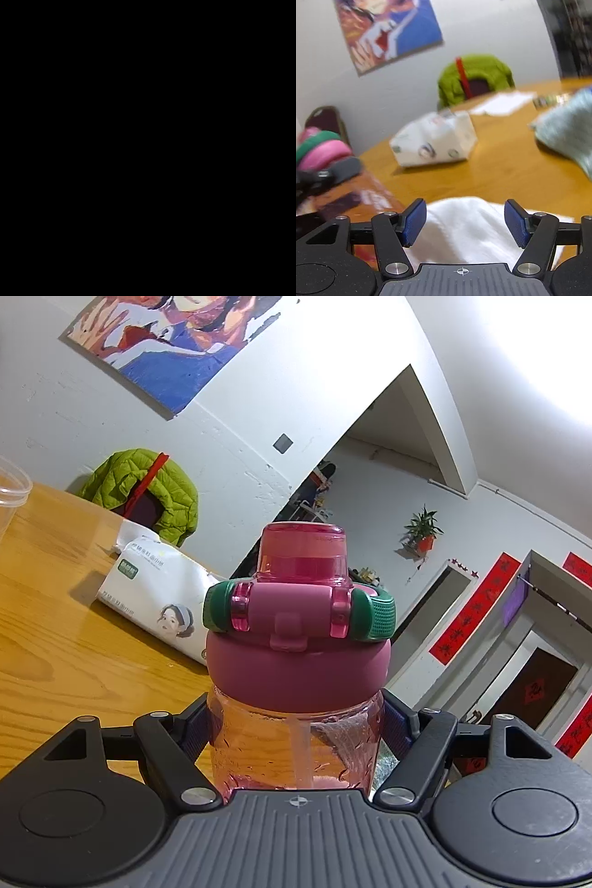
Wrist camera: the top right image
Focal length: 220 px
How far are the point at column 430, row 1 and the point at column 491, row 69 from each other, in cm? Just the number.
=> 70.6
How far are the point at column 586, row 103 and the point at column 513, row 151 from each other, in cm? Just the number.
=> 15.8
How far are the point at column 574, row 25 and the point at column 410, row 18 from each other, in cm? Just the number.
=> 280.5
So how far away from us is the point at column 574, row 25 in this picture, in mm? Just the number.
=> 2709
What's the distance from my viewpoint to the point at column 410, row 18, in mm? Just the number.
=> 1444
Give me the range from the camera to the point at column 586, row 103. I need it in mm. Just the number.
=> 249
